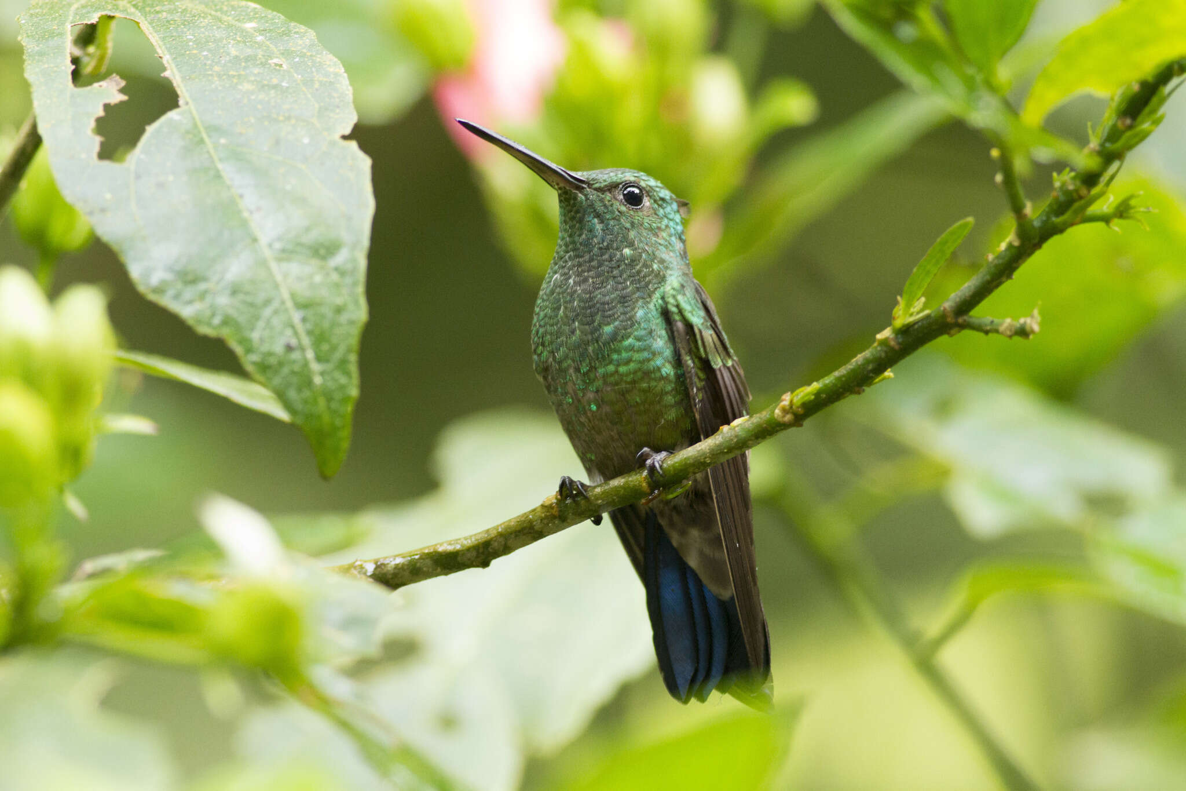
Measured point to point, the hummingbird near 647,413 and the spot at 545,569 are 88 mm apart.
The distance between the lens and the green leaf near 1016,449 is 319 mm.
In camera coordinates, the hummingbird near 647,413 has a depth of 232 mm.
